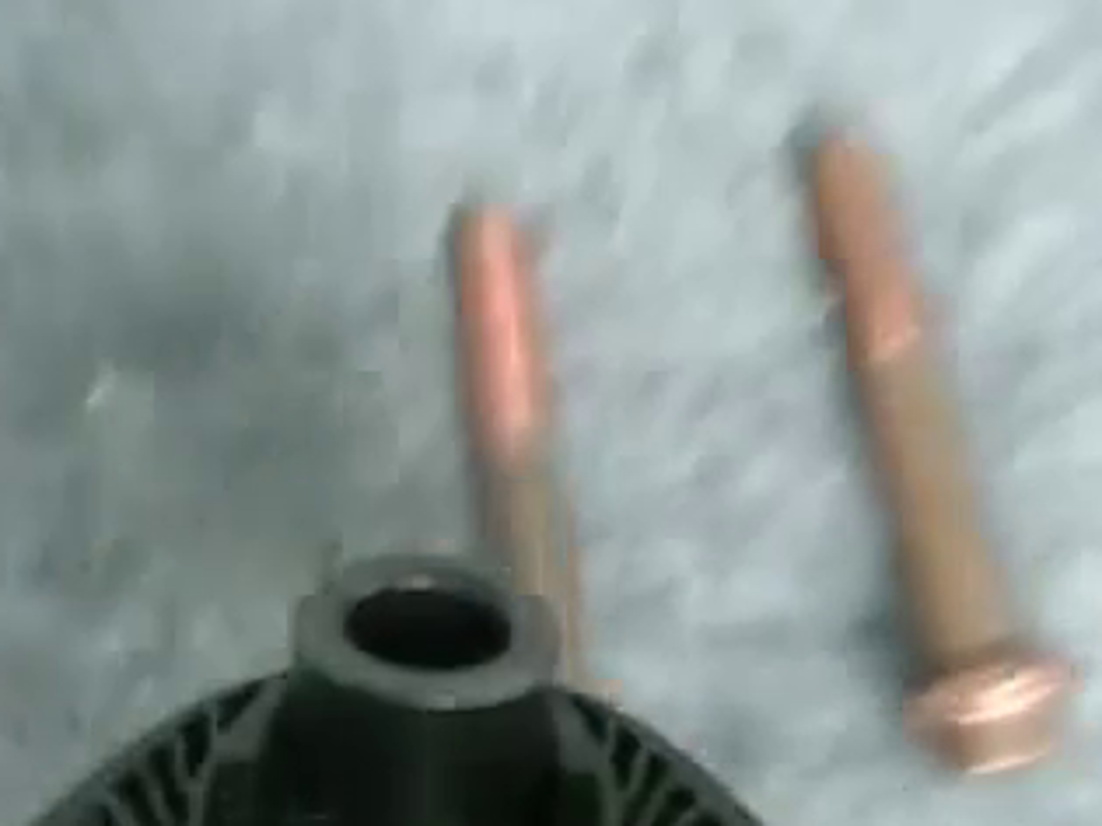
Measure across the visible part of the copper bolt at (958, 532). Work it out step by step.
Physical size ≈ 6.2 cm
Endpoints: (904, 245), (1003, 768)
Apparent size = sqrt((1003 - 904)^2 + (768 - 245)^2) = 532 px
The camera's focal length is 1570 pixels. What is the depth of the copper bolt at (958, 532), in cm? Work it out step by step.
Distance = focal length * physical size / apparent size = 1570 * 6.2 / 532 = 18.3 cm
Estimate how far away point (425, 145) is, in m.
0.21
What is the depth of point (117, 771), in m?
0.11
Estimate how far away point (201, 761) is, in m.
0.12
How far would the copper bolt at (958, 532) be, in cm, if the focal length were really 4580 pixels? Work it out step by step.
Distance = focal length * physical size / apparent size = 4580 * 6.2 / 532 = 53.4 cm
